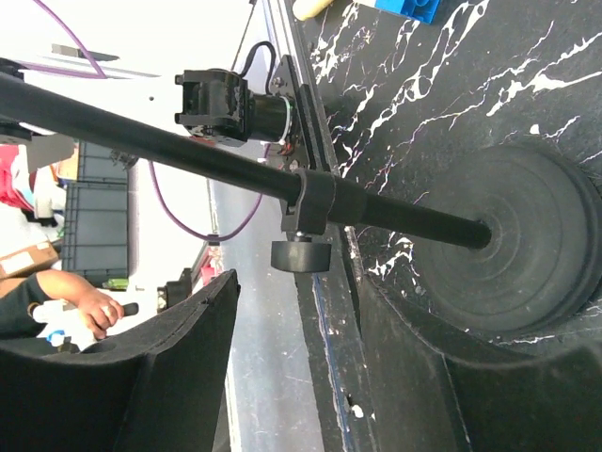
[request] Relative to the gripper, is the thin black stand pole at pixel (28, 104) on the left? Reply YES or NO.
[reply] YES
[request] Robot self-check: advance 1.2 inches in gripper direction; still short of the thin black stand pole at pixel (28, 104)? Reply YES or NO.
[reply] NO
